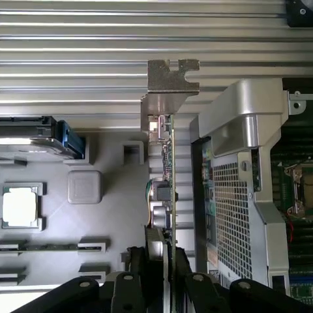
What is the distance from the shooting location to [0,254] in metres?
0.303

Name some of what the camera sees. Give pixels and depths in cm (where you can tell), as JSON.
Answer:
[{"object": "cpu", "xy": [20, 206], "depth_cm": 32.1}, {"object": "gpu", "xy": [166, 178]}, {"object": "drive", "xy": [10, 131], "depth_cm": 20.3}, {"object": "case", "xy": [241, 149], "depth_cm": 23.5}, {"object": "slatted tabletop", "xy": [72, 52], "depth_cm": 37.7}, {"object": "tray", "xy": [114, 219], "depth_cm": 35.1}]

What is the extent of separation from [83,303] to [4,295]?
0.329m

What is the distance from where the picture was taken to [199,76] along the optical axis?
394 millimetres

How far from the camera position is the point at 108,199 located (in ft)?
1.157

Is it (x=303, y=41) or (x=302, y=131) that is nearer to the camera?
(x=302, y=131)

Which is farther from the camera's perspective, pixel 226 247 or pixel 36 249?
pixel 36 249

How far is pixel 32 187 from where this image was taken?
1.083 feet

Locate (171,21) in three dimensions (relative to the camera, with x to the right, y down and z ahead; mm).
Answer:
(22, -210, 401)

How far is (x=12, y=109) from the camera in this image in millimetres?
358

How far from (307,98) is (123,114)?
232 millimetres

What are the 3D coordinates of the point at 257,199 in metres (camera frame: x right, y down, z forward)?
(0.084, 0.036, 0.221)

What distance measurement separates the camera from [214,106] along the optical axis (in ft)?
0.885

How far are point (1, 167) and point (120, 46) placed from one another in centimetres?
24.6

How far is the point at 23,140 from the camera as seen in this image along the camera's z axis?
0.674 feet

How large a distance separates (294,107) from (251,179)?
0.228ft

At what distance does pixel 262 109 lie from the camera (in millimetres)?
215

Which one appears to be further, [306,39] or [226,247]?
[306,39]
